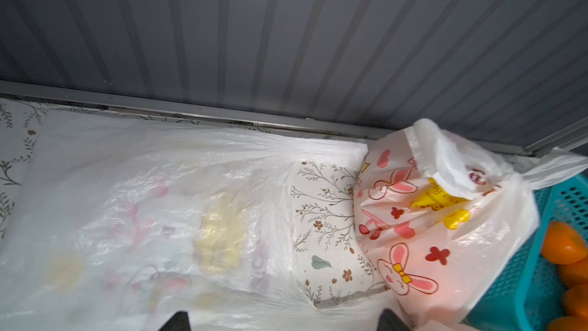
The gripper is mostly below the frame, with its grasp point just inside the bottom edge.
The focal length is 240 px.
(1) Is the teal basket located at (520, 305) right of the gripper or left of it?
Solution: right
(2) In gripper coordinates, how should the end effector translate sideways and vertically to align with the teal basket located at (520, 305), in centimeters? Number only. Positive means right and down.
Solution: [28.6, 15.6]
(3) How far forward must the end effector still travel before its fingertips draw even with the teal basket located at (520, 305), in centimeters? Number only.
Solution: 13.0
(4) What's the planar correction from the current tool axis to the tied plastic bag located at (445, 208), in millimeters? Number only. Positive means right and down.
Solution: [195, 59]
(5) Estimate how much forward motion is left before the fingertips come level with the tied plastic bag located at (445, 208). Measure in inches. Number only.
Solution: 7.1
